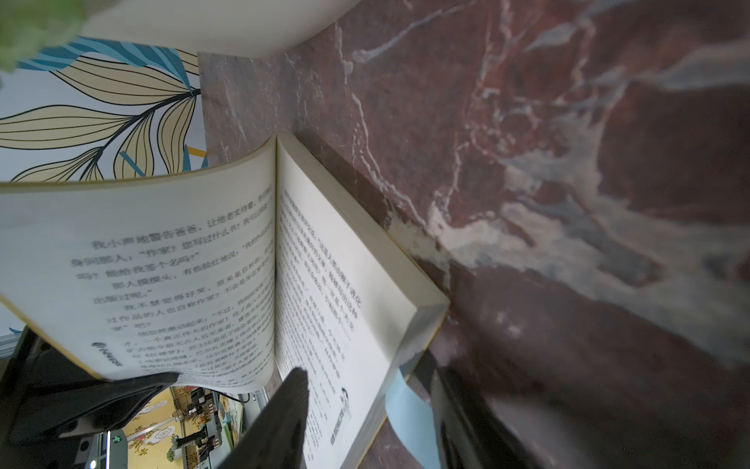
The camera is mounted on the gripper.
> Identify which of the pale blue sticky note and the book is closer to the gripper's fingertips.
the pale blue sticky note
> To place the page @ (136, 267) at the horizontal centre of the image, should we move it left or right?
right
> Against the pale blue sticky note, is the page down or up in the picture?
up
